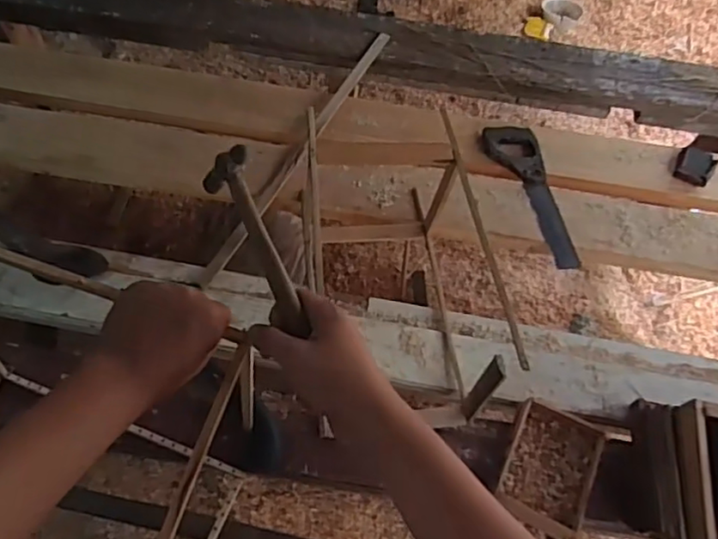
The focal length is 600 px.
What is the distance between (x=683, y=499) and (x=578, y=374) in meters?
0.23

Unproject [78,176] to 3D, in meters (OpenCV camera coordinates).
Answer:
(-0.544, -0.179, 1.117)

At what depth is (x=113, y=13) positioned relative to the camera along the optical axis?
1294 mm

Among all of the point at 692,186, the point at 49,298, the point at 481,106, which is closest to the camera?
the point at 49,298

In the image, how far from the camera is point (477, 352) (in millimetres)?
997

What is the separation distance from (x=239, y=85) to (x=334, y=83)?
0.739 feet

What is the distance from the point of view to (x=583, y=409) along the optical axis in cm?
99.0

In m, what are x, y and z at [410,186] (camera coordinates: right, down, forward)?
(0.095, -0.154, 1.131)

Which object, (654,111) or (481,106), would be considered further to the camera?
(481,106)

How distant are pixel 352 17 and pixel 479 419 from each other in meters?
0.88

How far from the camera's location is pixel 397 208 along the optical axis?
1105 millimetres

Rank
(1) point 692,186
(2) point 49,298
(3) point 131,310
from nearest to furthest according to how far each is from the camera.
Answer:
(3) point 131,310 < (2) point 49,298 < (1) point 692,186

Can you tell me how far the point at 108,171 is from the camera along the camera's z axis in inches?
43.40

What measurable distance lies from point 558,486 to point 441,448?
1.810 feet

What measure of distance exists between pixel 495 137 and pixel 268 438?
0.72 m

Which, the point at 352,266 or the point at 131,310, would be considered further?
the point at 352,266

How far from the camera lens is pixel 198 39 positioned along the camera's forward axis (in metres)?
1.28

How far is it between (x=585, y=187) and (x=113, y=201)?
1134mm

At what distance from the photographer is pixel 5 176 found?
5.883ft

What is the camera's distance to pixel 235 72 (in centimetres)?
200.4

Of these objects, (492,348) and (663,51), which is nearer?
(492,348)

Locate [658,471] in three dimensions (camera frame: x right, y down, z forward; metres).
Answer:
(0.399, 0.269, 0.880)

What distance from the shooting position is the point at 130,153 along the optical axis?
1.09 m
